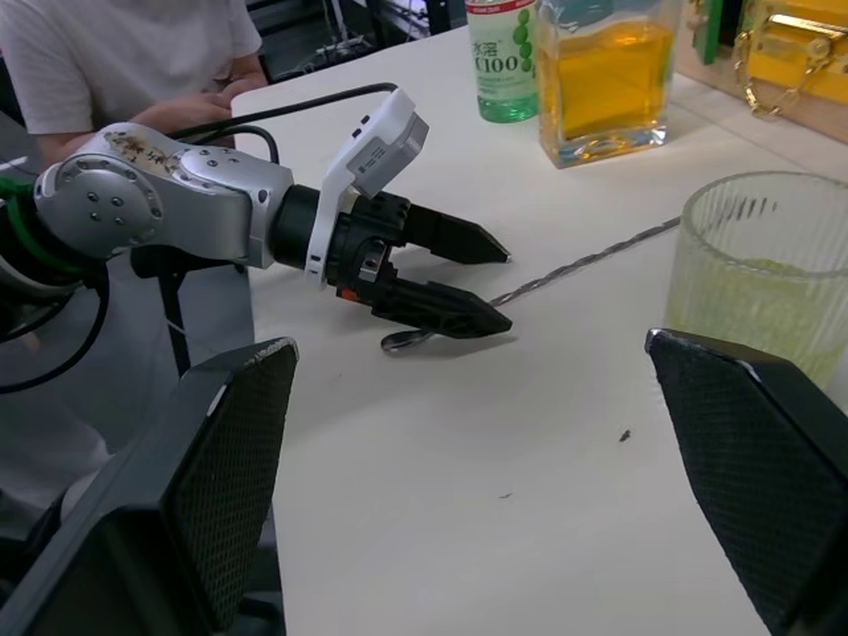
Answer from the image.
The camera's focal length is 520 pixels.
Q1. Please tell me whether the little yellow liquid at (x=604, y=78) or the white shirt at (x=89, y=62) is farther from the camera.
A1. The white shirt

Q2. In the real world, how wide is the little yellow liquid at (x=604, y=78) (cm)?
A2. 9.3 centimeters

Q3. How far are the white shirt at (x=89, y=62) and the little yellow liquid at (x=604, y=78) from each other (cm)?
A3. 89.1 centimeters

